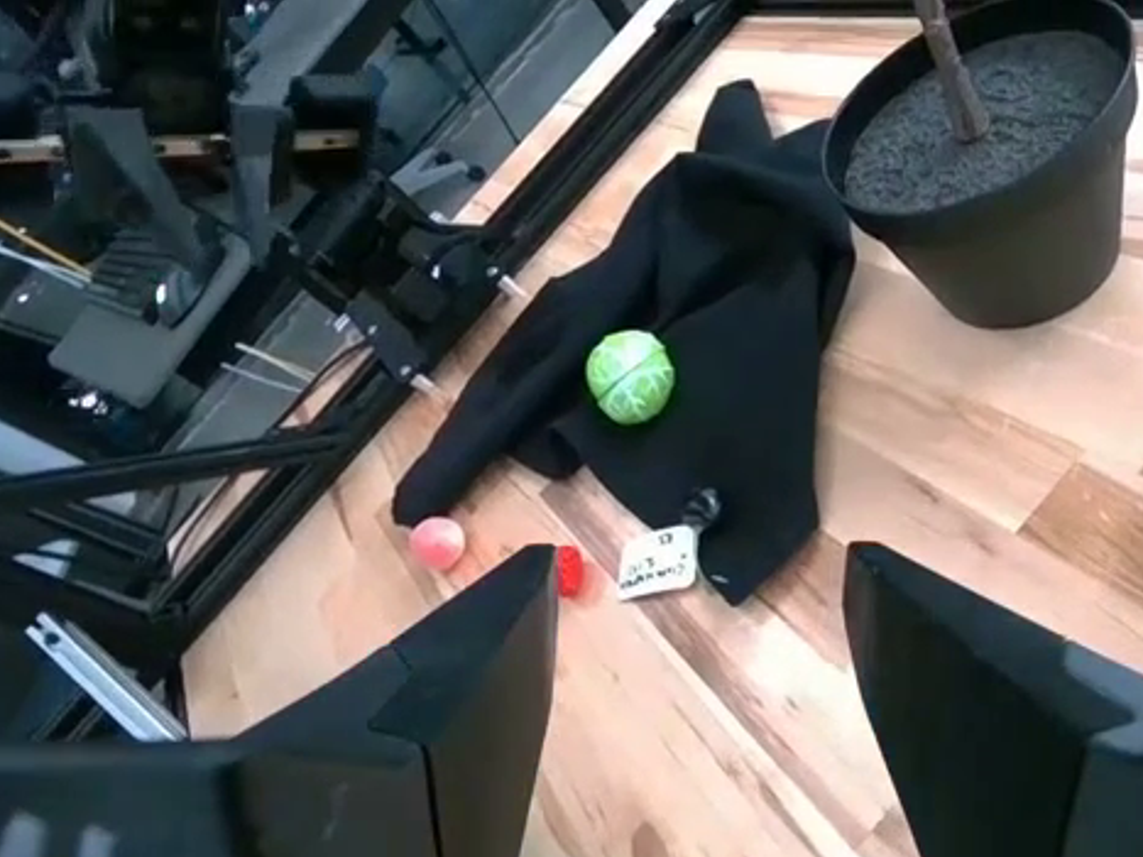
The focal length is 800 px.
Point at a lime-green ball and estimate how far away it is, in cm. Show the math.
Pixel: (630, 373)
Opposite edges: (610, 335), (652, 418)
Apparent size = √((652 − 610)² + (418 − 335)²) = 93 px
Real size ≈ 5.3 cm
Depth = focal length × real size ÷ apparent size = 800 × 5.3 ÷ 93 = 45.6 cm
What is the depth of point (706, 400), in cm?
44.2
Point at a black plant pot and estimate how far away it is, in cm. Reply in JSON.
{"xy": [1009, 253], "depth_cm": 31.1}
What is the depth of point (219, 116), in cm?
38.2
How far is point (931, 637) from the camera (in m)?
0.080
